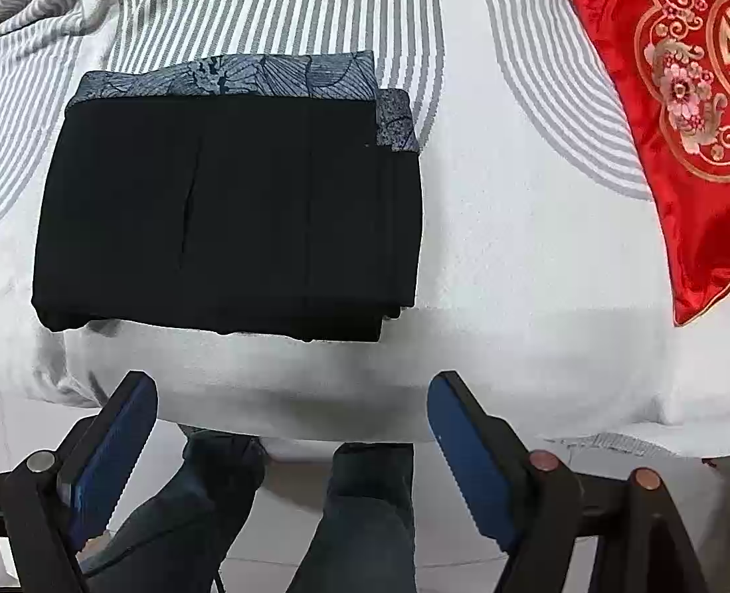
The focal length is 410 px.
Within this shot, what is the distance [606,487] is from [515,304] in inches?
10.58

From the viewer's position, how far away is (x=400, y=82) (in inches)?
13.39

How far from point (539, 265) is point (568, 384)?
116 mm

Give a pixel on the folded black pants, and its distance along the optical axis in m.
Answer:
(228,209), 0.250 m

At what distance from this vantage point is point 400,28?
0.346 metres

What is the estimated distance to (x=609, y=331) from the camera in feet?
1.108

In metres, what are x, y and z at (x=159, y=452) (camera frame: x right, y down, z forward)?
(-0.458, 0.370, 0.814)

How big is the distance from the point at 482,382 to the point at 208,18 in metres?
0.452

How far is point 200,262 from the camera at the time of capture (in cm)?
24.9

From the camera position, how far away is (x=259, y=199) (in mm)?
253

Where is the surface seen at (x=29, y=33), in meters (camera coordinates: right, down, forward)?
(-0.429, -0.354, 0.323)

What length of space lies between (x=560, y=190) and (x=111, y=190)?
1.213ft

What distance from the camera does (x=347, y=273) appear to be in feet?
0.829

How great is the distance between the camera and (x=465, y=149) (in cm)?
33.9

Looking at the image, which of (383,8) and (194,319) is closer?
(194,319)

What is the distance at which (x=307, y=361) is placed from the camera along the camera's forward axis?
0.338 metres

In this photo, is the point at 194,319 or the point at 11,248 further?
the point at 11,248
